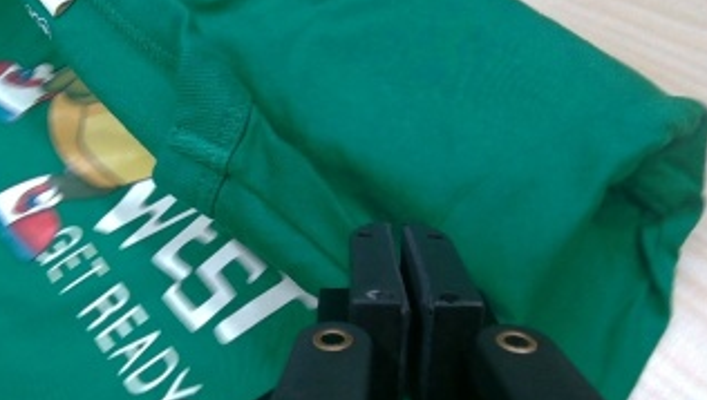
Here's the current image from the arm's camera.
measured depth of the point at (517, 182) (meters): 0.11
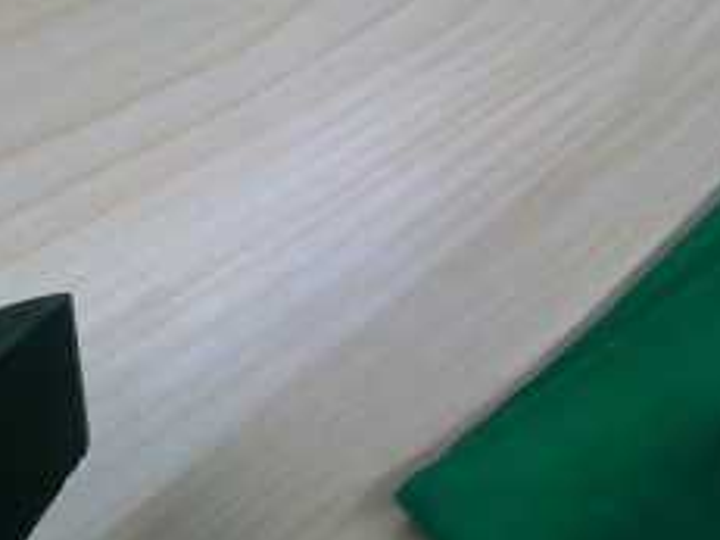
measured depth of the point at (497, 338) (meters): 0.14
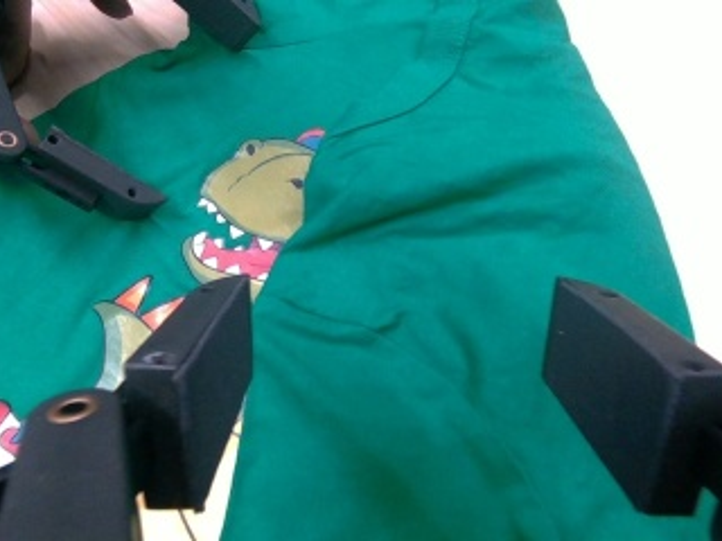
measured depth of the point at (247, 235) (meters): 0.18
